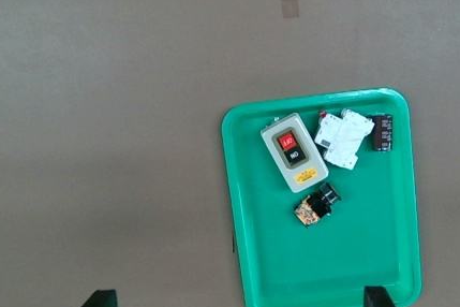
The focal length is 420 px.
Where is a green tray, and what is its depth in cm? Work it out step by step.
Position in the image: (302, 274)
Edges: (234, 216), (414, 194)
Size in pixels = √((414 - 234)² + (216 - 194)²) = 181 px
Physical size ≈ 26.4 cm
Depth = focal length × physical size / size in pixels = 420 × 26.4 / 181 = 61.3 cm
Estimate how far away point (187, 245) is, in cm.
63.4
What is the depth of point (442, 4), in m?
0.583
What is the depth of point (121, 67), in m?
0.595
